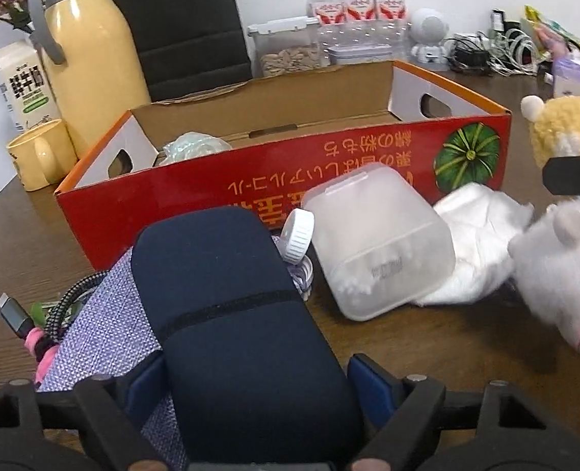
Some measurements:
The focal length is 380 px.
[INFO] the frosted plastic tub at (x=381, y=251) vs the navy case at (x=243, y=333) farther: The frosted plastic tub
[INFO] farther target (the lilac cloth pouch at (x=106, y=328), the open red cardboard box at (x=284, y=169)): The open red cardboard box
[INFO] the surface at (x=420, y=150) z distance from camera: 23.6 centimeters
[INFO] the surface at (x=9, y=421) depth value: 6.8 centimeters
[INFO] farther from viewpoint the surface at (x=248, y=72) vs the surface at (x=393, y=292): The surface at (x=248, y=72)
[INFO] camera depth of the surface at (x=72, y=6): 38.4 centimeters
[INFO] viewer distance to the surface at (x=314, y=180): 23.9 centimeters
[INFO] distance camera to the surface at (x=256, y=305): 14.4 centimeters
